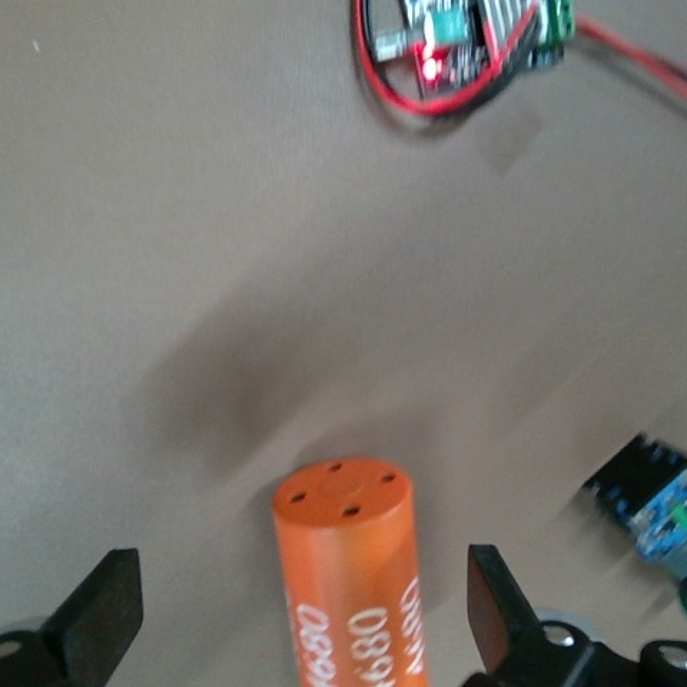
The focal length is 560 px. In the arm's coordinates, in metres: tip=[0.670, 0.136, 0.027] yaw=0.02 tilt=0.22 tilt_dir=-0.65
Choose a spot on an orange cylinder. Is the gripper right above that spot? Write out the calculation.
Orange cylinder: pixel (345, 571)
Spot straight below the gripper: (307, 557)
Offset right in the picture ≈ 0.011 m
Offset up in the picture ≈ -0.004 m
Picture right, in the arm's axes = (cos(yaw), sin(yaw)) = (cos(0.02), sin(0.02)) = (1.000, 0.020)
Picture up, in the arm's axes = (-sin(yaw), cos(yaw)) = (-0.020, 1.000)
Move = offset right * picture right + offset up * picture up = 0.011 * (1.000, 0.020) + (-0.004) * (-0.020, 1.000) = (0.011, -0.004) m
New position = tip + move = (0.670, 0.136) + (0.011, -0.004) = (0.681, 0.132) m
Length of the move = sqrt(0.011^2 + (-0.004)^2) = 0.012 m
Lined up (within 0.02 m)? 0.012 < 0.02, so yes
